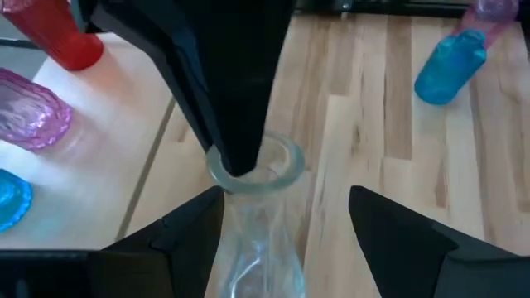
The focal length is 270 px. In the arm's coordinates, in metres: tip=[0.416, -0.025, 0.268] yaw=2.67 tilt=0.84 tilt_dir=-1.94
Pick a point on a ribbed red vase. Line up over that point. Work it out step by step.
Ribbed red vase: pixel (41, 17)
Going straight down, the gripper lands at: (299, 264)
Error right in the picture ≈ -0.252 m
Error up in the picture ≈ 0.217 m
Picture right, in the arm's axes = (cos(yaw), sin(yaw)) = (cos(2.67), sin(2.67)) = (-0.891, 0.454)
Picture up, in the arm's axes = (-sin(yaw), cos(yaw)) = (-0.454, -0.891)
Move = error right · picture right + error up · picture up = -0.252 · (-0.891, 0.454) + 0.217 · (-0.454, -0.891) = (0.126, -0.308) m
Target = tip + move = (0.416, -0.025) + (0.126, -0.308) = (0.542, -0.333) m
Length of the move = √(0.126² + (-0.308)²) = 0.333 m
Lined up before the move (within 0.02 m)? 0.333 ≥ 0.02, so no
